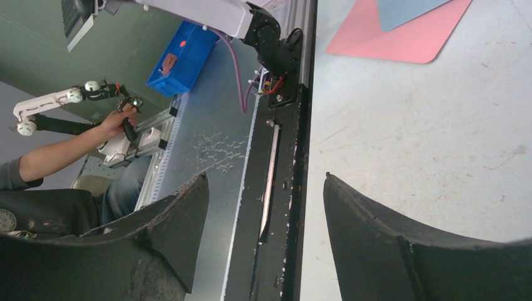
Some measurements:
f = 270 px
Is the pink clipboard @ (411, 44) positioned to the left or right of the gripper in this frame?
right
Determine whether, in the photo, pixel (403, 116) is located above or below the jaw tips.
above
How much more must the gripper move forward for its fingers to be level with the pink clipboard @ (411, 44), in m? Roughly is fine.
about 0.32m
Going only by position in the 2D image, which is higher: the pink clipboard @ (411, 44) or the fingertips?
the pink clipboard @ (411, 44)
